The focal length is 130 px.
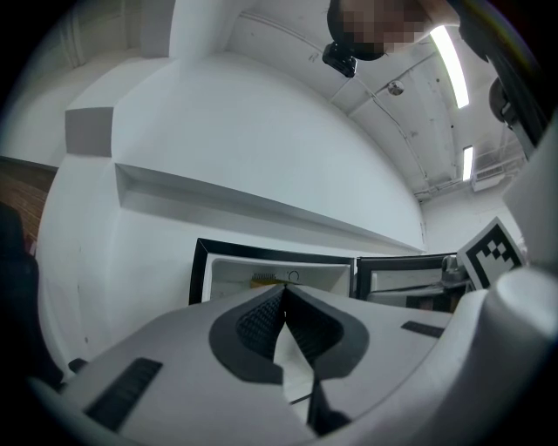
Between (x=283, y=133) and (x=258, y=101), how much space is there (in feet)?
1.012

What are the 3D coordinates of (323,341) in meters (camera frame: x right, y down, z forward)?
(0.026, 0.073, 0.062)

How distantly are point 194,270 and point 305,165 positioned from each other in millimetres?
747

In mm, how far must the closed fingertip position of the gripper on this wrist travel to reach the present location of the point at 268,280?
368

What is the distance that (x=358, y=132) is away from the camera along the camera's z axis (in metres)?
1.399

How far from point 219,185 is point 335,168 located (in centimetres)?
79.1

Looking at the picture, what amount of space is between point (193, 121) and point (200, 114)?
0.067 m

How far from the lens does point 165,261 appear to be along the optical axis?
0.448 m

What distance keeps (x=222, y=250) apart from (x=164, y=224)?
496 mm

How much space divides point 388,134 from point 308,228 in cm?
214.9

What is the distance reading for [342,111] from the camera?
133.5 cm

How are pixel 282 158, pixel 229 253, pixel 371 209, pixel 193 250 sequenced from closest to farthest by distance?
pixel 229 253 < pixel 193 250 < pixel 282 158 < pixel 371 209

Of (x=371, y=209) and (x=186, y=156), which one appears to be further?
(x=371, y=209)

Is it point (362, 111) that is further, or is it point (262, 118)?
point (362, 111)

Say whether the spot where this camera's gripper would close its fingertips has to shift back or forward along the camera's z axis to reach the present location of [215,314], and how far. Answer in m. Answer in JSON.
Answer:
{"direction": "back", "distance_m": 0.050}

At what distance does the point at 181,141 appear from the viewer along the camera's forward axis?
16.99 inches

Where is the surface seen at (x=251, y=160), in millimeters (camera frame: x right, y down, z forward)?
(-135, -284, 572)

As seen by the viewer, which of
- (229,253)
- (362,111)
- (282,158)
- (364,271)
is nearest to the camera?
(229,253)

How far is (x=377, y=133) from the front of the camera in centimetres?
152.8

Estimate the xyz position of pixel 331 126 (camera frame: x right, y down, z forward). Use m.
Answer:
(0.484, -0.903, 1.044)

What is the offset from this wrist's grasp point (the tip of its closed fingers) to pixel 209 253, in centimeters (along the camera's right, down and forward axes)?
(-12.6, 0.0, 9.0)

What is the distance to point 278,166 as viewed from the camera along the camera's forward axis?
639mm

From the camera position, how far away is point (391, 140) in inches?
61.41

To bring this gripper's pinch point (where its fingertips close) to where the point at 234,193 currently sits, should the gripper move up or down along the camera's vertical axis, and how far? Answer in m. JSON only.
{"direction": "up", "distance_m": 0.176}

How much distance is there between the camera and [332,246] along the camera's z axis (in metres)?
0.920

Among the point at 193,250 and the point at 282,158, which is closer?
the point at 193,250

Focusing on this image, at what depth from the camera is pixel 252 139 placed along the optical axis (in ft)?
1.962
